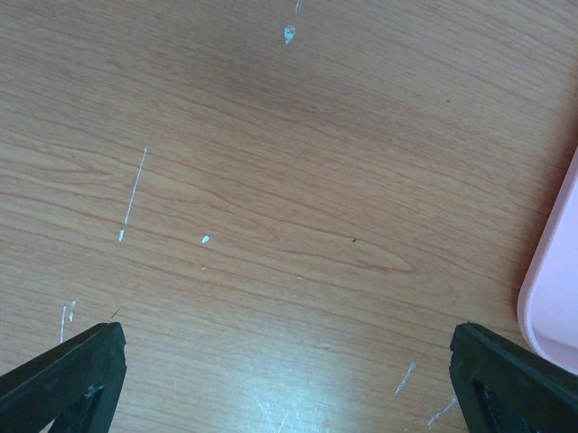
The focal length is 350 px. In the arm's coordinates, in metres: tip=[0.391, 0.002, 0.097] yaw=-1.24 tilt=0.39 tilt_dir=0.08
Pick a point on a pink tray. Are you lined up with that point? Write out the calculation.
Pink tray: at (548, 293)
Spot straight below the gripper: (271, 277)
Error right in the image: about 0.150 m
Error up in the image: about -0.011 m
Image right, in the arm's axes = (cos(yaw), sin(yaw)) = (cos(-1.24), sin(-1.24)) = (0.325, -0.946)
Image up, in the arm's axes = (-sin(yaw), cos(yaw)) = (0.946, 0.325)
Move = error right * image right + error up * image up = 0.150 * (0.325, -0.946) + (-0.011) * (0.946, 0.325) = (0.038, -0.145) m
Target = tip + move = (0.391, 0.002) + (0.038, -0.145) = (0.429, -0.143) m
Distance to move = sqrt(0.038^2 + (-0.145)^2) = 0.150 m
Lined up (within 0.02 m)? 0.150 >= 0.02, so no
